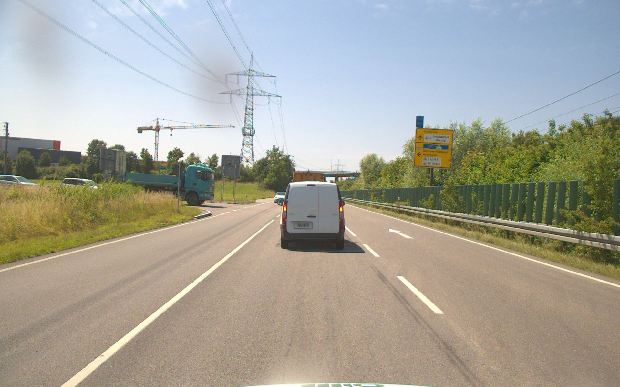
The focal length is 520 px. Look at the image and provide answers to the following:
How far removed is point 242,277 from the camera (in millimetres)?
9202

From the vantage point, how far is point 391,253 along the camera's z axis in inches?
519

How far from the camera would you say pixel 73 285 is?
8367 millimetres

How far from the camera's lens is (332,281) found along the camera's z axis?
8.98m

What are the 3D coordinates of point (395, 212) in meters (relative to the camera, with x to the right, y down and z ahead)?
(5.87, 1.56, 38.09)

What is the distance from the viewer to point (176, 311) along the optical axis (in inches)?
261

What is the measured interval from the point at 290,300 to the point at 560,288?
15.3 feet

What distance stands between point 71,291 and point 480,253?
9.89 m

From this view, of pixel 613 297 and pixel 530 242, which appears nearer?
pixel 613 297

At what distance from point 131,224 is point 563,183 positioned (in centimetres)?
1526

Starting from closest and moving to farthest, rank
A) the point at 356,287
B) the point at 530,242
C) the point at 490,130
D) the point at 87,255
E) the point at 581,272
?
the point at 356,287 → the point at 581,272 → the point at 87,255 → the point at 530,242 → the point at 490,130

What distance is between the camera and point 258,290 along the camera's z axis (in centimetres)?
818

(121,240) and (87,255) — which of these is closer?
(87,255)

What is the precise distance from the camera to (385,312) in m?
6.72

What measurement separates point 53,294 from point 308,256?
19.6ft

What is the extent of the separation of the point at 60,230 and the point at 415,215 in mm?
21224

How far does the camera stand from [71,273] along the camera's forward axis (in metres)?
9.52

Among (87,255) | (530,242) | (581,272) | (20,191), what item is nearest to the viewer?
(581,272)

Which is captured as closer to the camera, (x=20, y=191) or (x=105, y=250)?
(x=105, y=250)

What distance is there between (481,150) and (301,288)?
25912 millimetres

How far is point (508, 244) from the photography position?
1596cm

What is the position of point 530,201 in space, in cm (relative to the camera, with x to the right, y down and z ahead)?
(678, 34, 1642)

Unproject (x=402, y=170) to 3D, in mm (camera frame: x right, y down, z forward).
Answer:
(8704, -1910, 51864)
